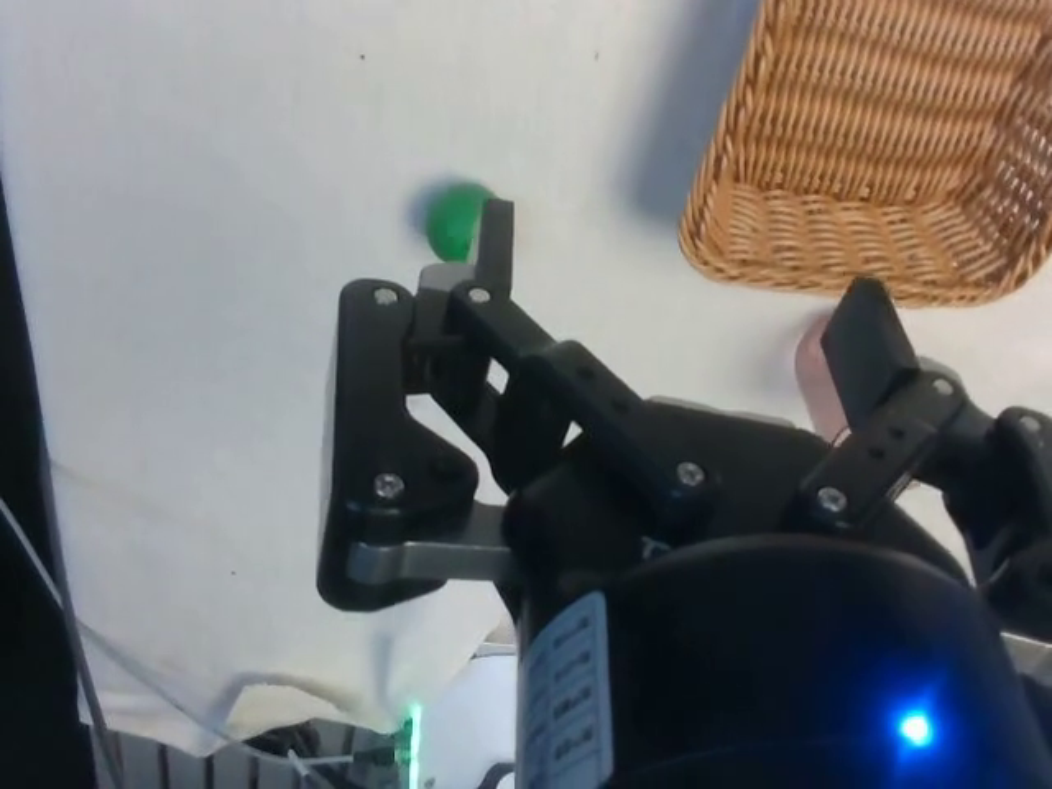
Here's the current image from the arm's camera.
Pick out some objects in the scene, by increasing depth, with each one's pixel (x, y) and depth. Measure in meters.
- green ball: [452, 221], 0.511 m
- brown wicker basket: [904, 143], 0.513 m
- pink object: [817, 390], 0.578 m

